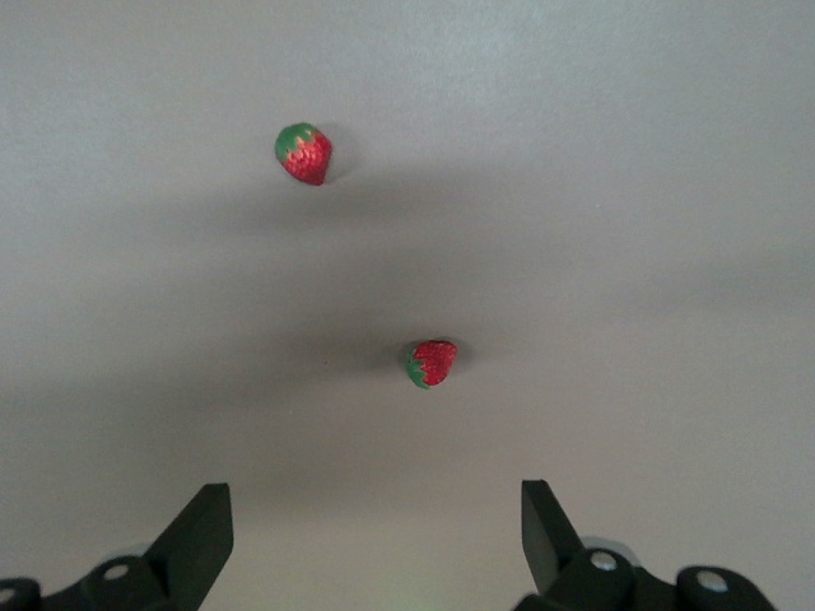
What's the grasp width for the small red strawberry located at (301, 147)?
(A) 7 cm (B) 14 cm (C) 30 cm (D) 3 cm
D
What's the z-distance of the small red strawberry located at (301, 147) from the camera?
(A) 13 cm (B) 28 cm
B
